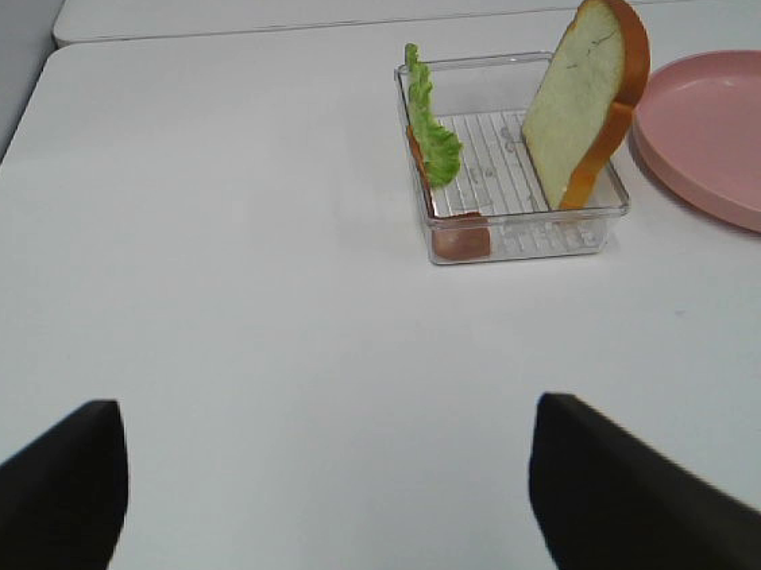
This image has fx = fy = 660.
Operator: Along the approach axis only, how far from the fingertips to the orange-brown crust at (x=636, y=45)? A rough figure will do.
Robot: About 0.33m
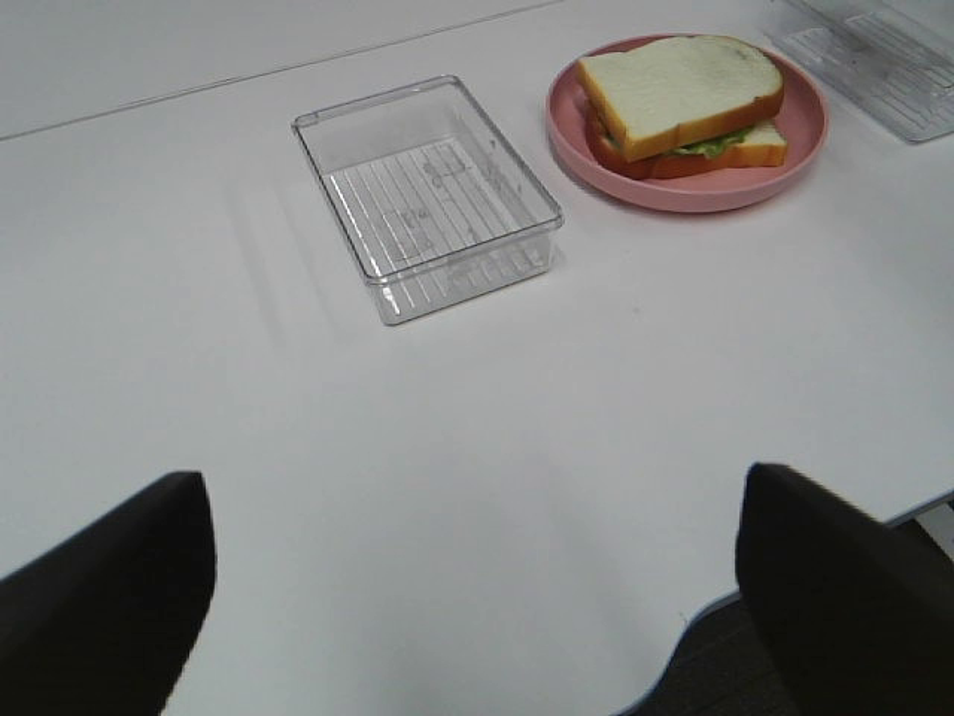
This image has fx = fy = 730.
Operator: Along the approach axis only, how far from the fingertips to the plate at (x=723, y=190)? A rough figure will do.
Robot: About 0.40m
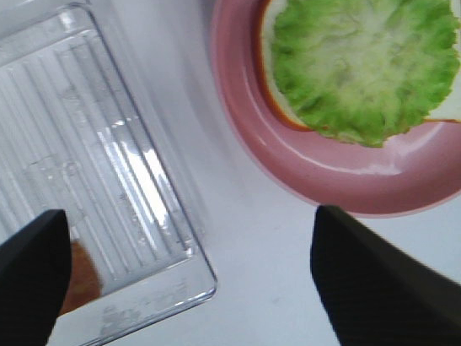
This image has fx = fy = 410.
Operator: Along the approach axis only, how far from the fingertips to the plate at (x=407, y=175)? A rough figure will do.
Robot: About 0.15m
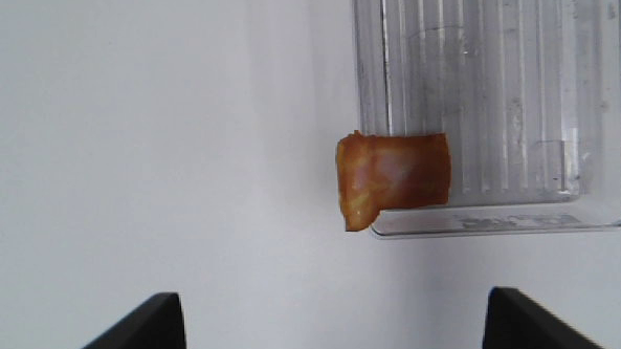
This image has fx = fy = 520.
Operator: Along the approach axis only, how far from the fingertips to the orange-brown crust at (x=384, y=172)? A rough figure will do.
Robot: About 0.19m
